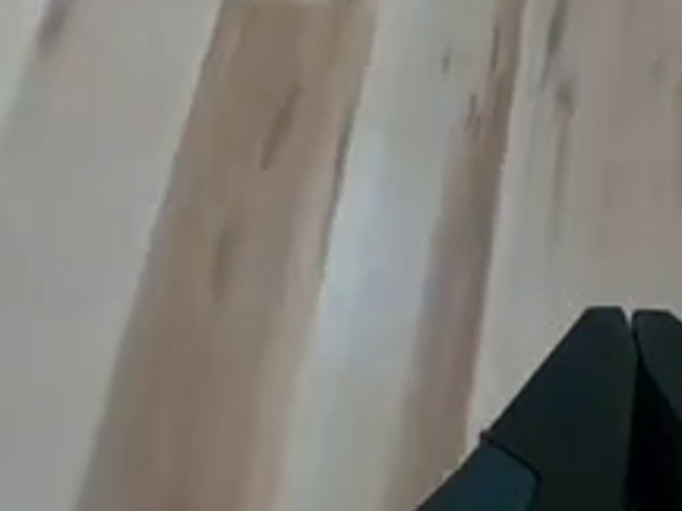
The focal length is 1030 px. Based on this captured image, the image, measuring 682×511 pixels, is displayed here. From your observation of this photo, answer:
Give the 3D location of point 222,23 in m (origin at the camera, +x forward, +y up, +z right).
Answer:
(0.300, 0.066, -0.032)

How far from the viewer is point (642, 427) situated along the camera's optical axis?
0.279 ft

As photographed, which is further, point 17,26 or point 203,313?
point 17,26

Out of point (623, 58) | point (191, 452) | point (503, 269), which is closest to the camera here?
point (191, 452)

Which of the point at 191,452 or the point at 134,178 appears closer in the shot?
the point at 191,452

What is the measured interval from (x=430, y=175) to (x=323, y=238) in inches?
1.40

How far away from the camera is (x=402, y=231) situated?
283mm

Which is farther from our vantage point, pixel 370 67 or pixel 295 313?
pixel 370 67

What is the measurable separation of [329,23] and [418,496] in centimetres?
13.7

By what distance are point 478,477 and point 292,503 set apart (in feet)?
0.641

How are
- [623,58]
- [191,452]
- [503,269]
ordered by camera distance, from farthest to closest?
1. [623,58]
2. [503,269]
3. [191,452]

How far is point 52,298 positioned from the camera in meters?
0.270

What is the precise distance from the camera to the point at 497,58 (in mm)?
304

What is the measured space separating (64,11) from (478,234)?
12.9 cm

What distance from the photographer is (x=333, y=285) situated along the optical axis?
277mm

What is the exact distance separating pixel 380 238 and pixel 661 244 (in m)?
0.082

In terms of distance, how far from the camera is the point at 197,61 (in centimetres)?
29.5

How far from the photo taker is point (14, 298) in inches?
10.61

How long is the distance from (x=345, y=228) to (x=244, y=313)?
3.5 centimetres

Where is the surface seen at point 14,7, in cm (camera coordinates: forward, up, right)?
(29.6, 6.8, -8.6)

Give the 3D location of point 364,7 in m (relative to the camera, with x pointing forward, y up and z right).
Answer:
(0.306, 0.074, 0.008)

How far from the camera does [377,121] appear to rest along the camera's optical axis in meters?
0.293

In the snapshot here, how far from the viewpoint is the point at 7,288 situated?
270mm
